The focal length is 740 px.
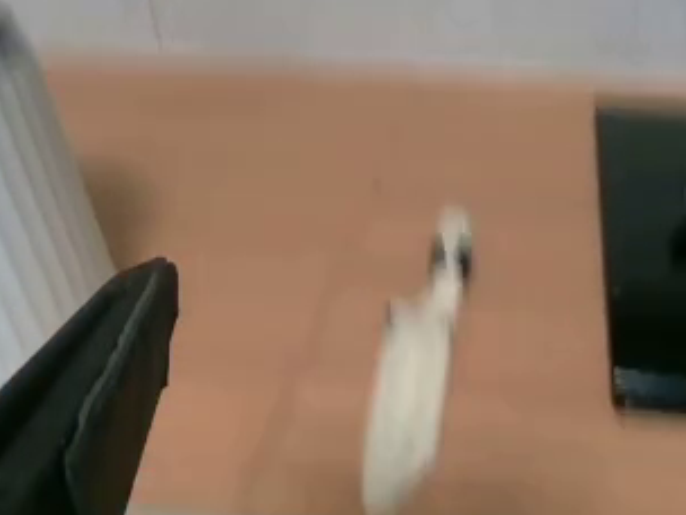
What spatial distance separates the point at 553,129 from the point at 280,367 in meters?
0.372

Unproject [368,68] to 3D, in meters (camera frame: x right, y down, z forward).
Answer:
(0.029, -0.203, 0.808)

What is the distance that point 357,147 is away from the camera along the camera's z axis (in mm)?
674

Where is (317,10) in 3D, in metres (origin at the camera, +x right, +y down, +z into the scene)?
(-0.028, -0.277, 0.850)

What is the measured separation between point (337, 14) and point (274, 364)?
517 mm

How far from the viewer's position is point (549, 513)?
14.45 inches

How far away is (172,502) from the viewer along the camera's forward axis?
389 mm

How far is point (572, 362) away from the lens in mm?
445

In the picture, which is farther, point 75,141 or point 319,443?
point 75,141

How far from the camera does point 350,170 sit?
0.641 metres

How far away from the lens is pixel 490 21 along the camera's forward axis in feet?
2.677

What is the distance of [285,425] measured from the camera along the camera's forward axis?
421 millimetres

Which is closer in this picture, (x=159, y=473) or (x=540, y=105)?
(x=159, y=473)

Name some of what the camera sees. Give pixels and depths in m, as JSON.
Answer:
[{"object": "white knife", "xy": [414, 398], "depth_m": 0.415}]

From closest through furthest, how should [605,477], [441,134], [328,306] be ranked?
[605,477]
[328,306]
[441,134]

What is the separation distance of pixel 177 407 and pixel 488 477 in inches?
7.19

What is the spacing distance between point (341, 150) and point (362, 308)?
0.219 metres

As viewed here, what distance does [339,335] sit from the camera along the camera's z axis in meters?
0.476
